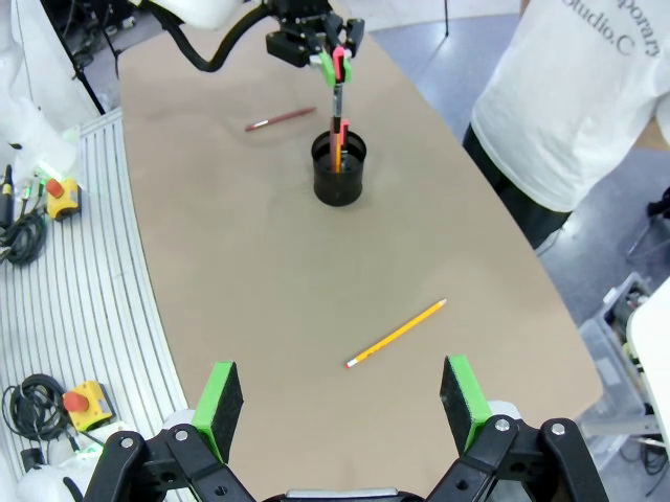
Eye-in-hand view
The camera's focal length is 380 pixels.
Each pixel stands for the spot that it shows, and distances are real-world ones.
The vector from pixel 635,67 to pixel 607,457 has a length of 1519 millimetres.
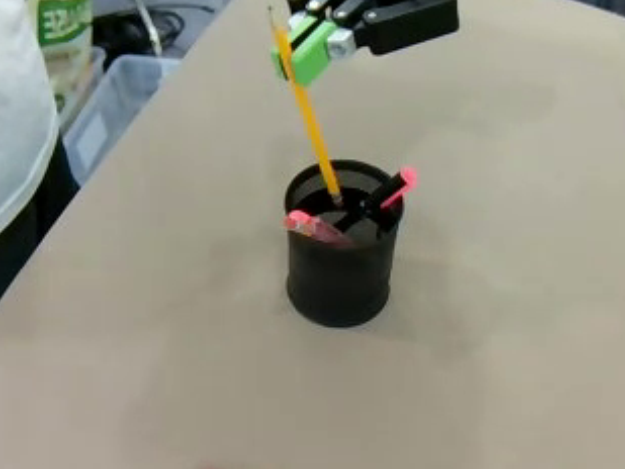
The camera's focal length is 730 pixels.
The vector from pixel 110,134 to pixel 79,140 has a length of 115 millimetres.
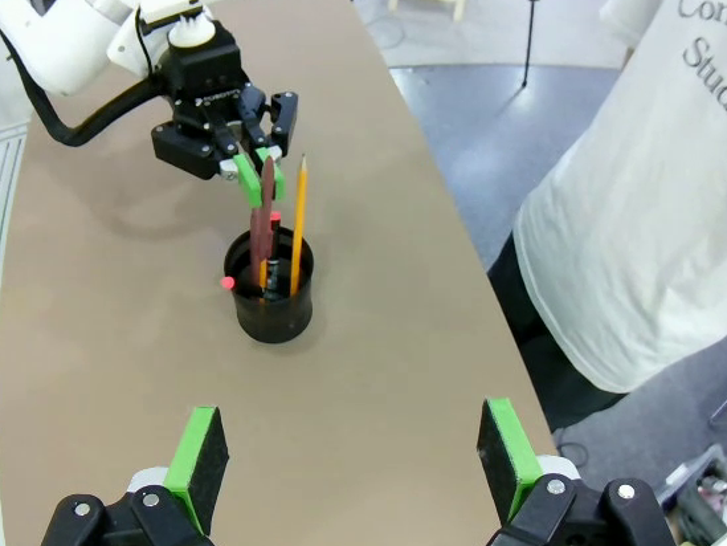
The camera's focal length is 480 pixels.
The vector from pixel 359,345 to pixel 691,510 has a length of 1342 millimetres.
